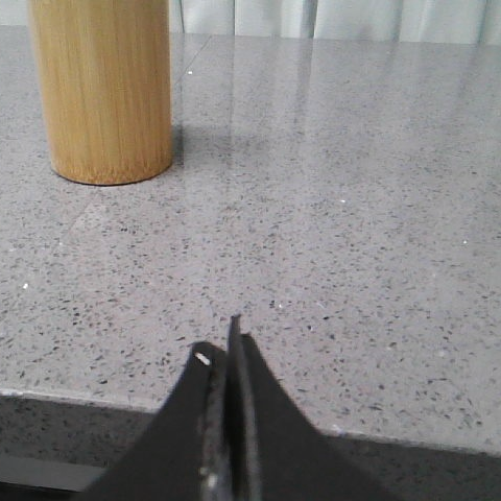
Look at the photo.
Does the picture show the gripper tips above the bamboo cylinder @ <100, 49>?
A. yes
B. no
B
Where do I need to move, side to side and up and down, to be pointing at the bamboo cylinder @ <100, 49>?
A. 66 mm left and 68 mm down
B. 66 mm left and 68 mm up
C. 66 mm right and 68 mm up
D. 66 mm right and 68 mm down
B
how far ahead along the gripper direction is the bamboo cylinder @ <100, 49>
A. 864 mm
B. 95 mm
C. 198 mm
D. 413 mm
C
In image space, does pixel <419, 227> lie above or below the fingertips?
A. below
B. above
B
